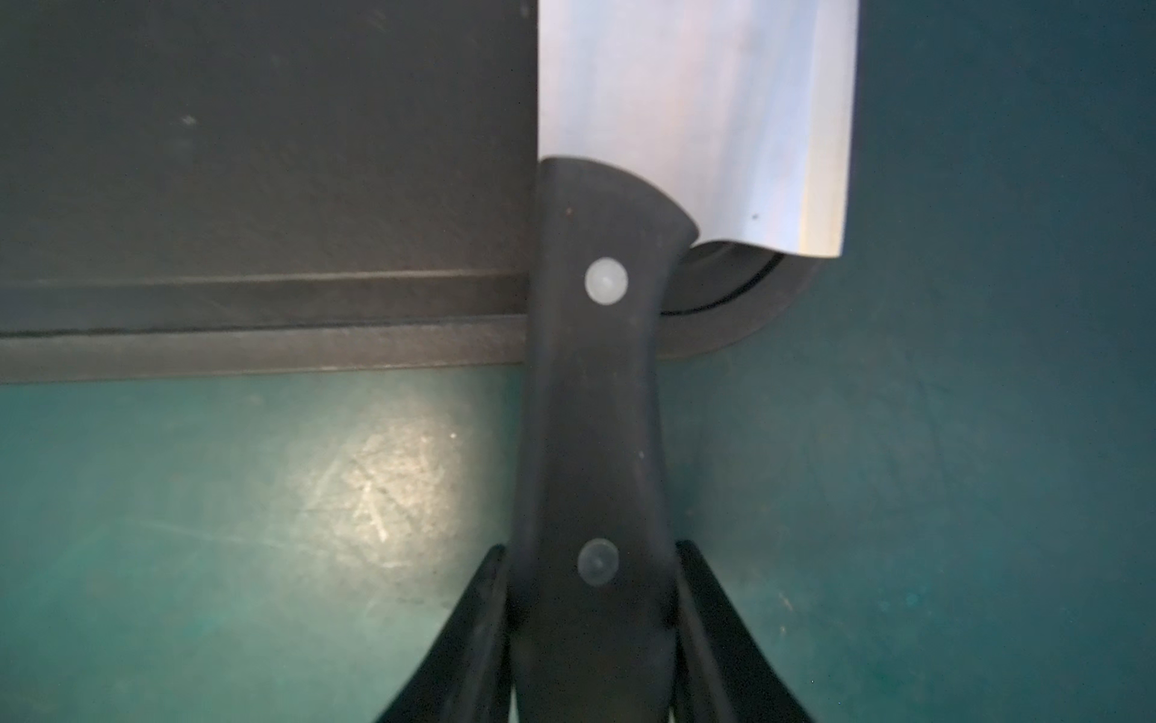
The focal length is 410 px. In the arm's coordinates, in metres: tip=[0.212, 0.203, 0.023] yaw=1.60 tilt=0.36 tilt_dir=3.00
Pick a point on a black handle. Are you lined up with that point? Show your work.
Black handle: at (592, 621)
Going straight down, the gripper lands at: (595, 589)
Gap right in the image: about -0.003 m
Gap up in the image: about 0.006 m (measured in the arm's xy plane; from this camera angle, the point appears below the landing spot)
Image right, in the arm's axes = (cos(yaw), sin(yaw)) = (cos(1.60), sin(1.60)) = (-0.029, 1.000)
Image up, in the arm's axes = (-sin(yaw), cos(yaw)) = (-1.000, -0.029)
Move = gap right * image right + gap up * image up = -0.003 * (-0.029, 1.000) + 0.006 * (-1.000, -0.029) = (-0.006, -0.003) m
Target = tip + move = (0.212, 0.203) + (-0.006, -0.003) = (0.206, 0.200) m
Length of the move = sqrt((-0.006)^2 + (-0.003)^2) = 0.007 m
Lined up (within 0.02 m)? 0.007 < 0.02, so yes
